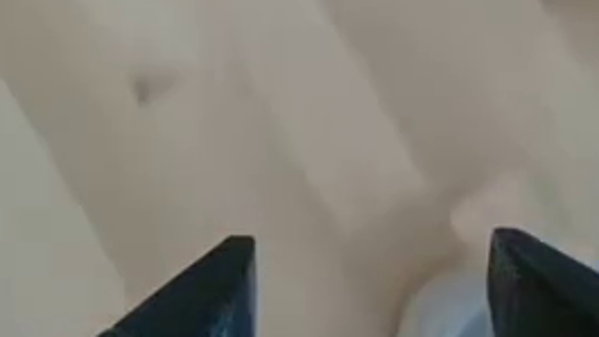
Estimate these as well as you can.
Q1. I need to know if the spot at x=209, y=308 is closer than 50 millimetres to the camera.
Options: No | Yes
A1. No

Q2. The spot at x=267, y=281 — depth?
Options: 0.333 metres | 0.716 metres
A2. 0.333 metres

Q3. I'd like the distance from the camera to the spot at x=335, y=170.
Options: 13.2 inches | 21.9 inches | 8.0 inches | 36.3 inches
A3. 13.2 inches

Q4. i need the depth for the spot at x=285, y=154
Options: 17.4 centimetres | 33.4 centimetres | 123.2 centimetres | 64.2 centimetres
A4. 33.4 centimetres

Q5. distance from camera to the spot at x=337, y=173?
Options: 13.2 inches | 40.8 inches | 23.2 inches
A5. 13.2 inches

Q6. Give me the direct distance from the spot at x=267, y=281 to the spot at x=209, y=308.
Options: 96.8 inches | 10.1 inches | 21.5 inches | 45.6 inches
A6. 10.1 inches

